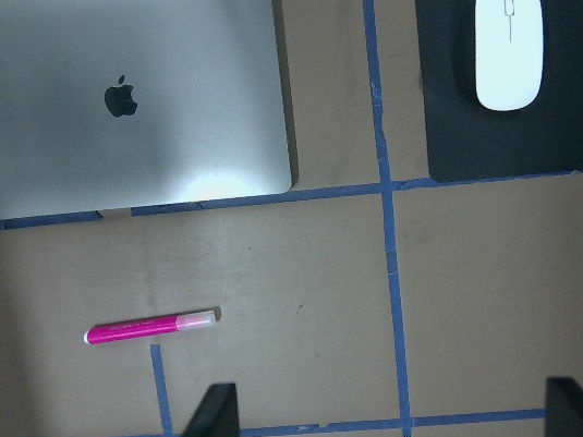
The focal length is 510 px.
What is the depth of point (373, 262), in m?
0.495
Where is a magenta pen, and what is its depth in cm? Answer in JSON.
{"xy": [142, 328], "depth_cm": 50.6}
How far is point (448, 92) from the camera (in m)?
0.470
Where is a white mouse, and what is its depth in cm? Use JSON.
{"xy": [509, 43], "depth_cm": 43.9}
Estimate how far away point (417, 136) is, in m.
0.477
